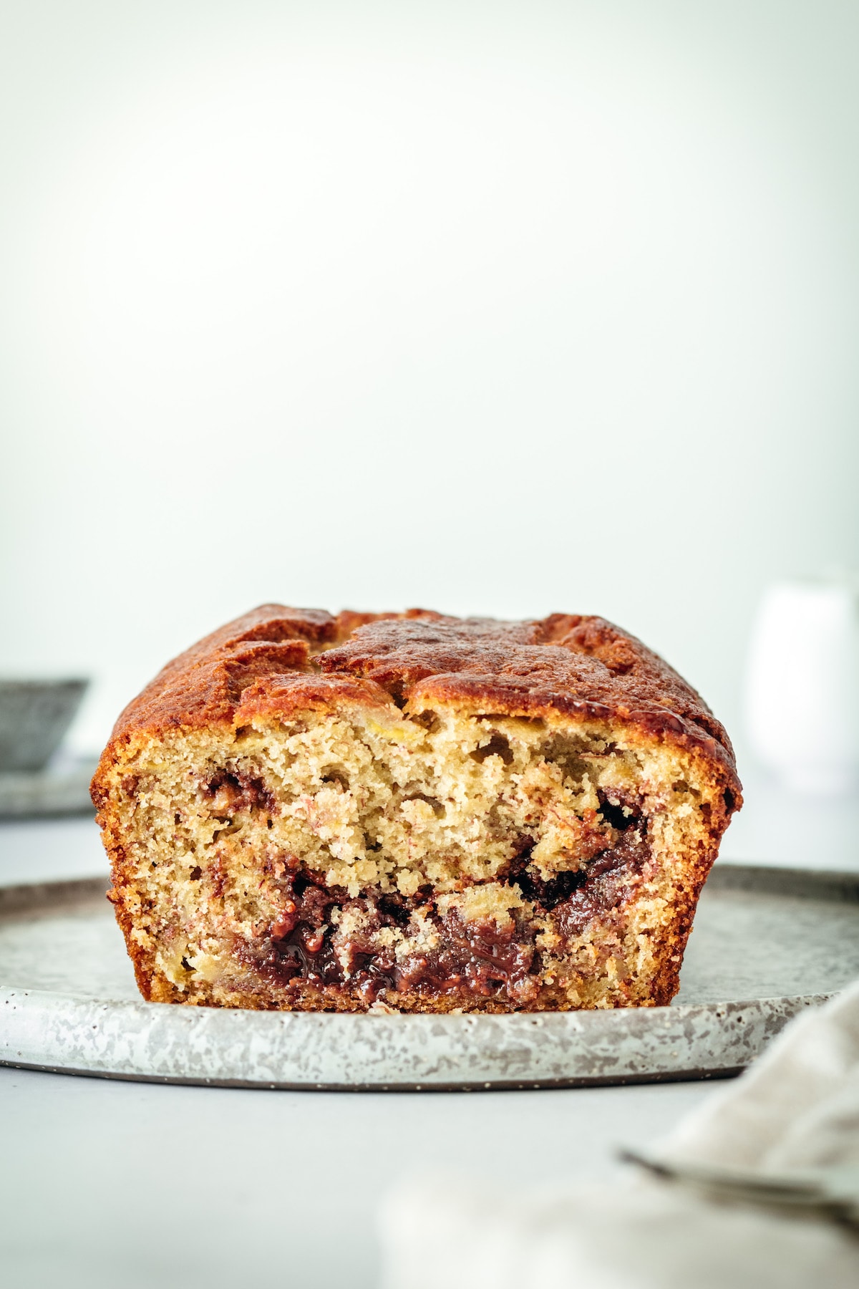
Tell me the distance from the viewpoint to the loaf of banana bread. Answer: Depth: 16.0 inches.
